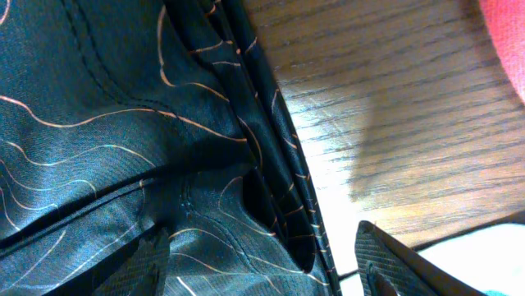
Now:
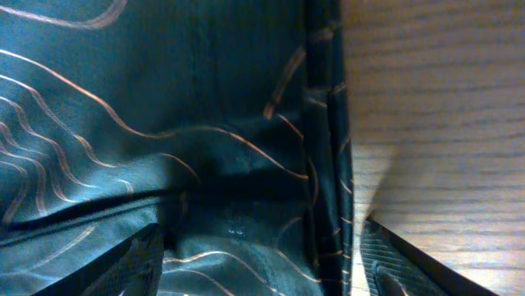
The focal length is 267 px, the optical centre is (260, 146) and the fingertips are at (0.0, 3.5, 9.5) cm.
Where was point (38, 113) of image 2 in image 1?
out of view
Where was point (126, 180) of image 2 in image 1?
[82, 179]
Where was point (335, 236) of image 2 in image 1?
[291, 191]
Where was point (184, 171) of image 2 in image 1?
[134, 158]
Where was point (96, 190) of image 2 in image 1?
[57, 193]
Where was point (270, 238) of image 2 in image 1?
[214, 202]
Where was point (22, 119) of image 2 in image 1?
out of view
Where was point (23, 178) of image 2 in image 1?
out of view
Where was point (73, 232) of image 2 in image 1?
[47, 239]
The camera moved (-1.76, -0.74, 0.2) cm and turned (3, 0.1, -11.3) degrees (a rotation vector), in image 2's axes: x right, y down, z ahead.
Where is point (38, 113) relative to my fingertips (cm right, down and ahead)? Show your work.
Match in image 1: out of view, so can't triangulate
Depth by eye: about 7.8 cm
Right of the camera = (x - centre x) * depth / focal length = (38 - 260) * 7.8 / 267 = -6.5 cm
Down from the camera = (y - centre y) * depth / focal length = (113 - 146) * 7.8 / 267 = -1.0 cm
From the fingertips = (right, down, depth) - fingertips = (-6.5, -1.0, 7.8) - (0.0, 3.5, 9.5) = (-6.5, -4.5, -1.7) cm
Would closing now pinch that exact spot? no
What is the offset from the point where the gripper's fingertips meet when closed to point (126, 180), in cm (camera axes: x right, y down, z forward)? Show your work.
Match in image 1: (82, 179)
Lens distortion: small
With the camera's turn undone = (82, 179) rotated by (-3, -0.1, 11.3) degrees = (76, 157)
Shift in x = 76 - 126 = -50 px
Pixels from centre = 76 - 260 = -184 px
Depth = (focal length * move right - pixels from centre * move ahead) / shift = (267 * (-1.76) - (-184) * 0.2) / (-50) = (-469.92 - (-36.8)) / (-50) = -433.12 / (-50) = 8.7 cm
Right of the camera = (x - centre x) * depth / focal length = (126 - 260) * 8.7 / 267 = -4.4 cm
Down from the camera = (y - centre y) * depth / focal length = (180 - 146) * 8.7 / 267 = 1.1 cm
From the fingertips = (right, down, depth) - fingertips = (-4.4, 1.1, 8.7) - (0.0, 3.5, 9.5) = (-4.4, -2.4, -0.8) cm
Would closing now pinch that exact spot? no
